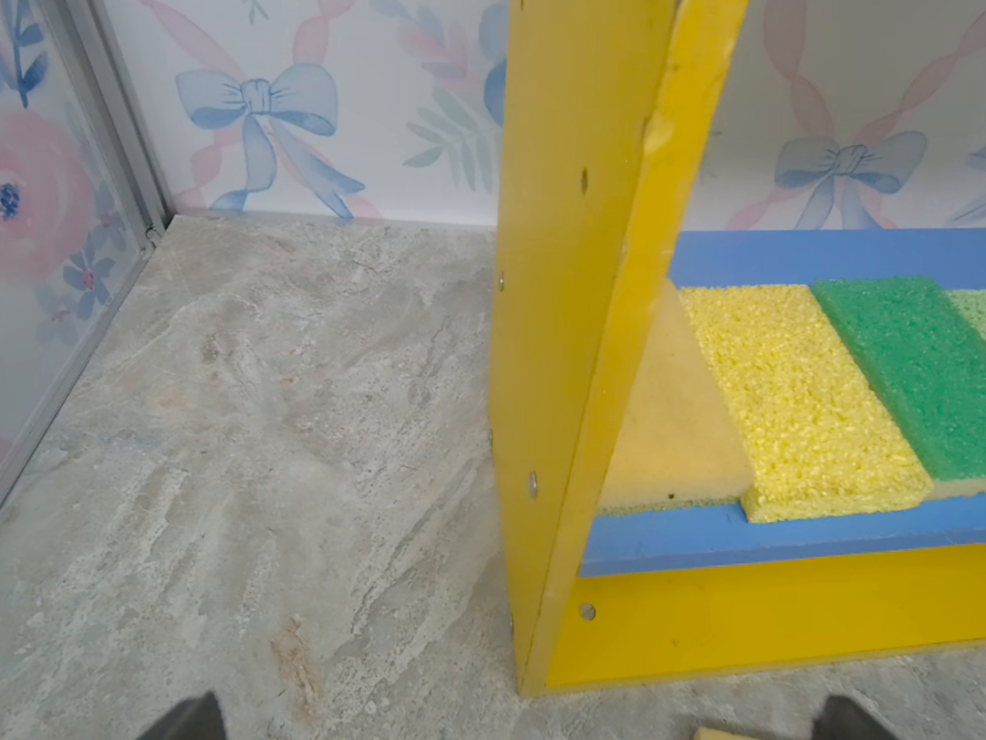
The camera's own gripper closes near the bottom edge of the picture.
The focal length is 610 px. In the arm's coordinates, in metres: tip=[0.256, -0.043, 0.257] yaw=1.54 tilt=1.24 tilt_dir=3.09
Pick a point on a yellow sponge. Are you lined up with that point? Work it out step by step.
Yellow sponge: pixel (831, 453)
Spot straight below the gripper: below the picture
Offset right in the picture ≈ 0.140 m
Offset up in the picture ≈ 0.126 m
Picture right, in the arm's axes = (cos(yaw), sin(yaw)) = (cos(1.54), sin(1.54)) = (0.031, 1.000)
Picture up, in the arm's axes = (-sin(yaw), cos(yaw)) = (-1.000, 0.031)
Move = offset right × picture right + offset up × picture up = 0.140 × (0.031, 1.000) + 0.126 × (-1.000, 0.031) = (-0.122, 0.144) m
Goal = tip + move = (0.256, -0.043) + (-0.122, 0.144) = (0.134, 0.101) m
Distance to move = √((-0.122)² + 0.144²) = 0.189 m
Lined up (within 0.02 m)? 0.189 ≥ 0.02, so no
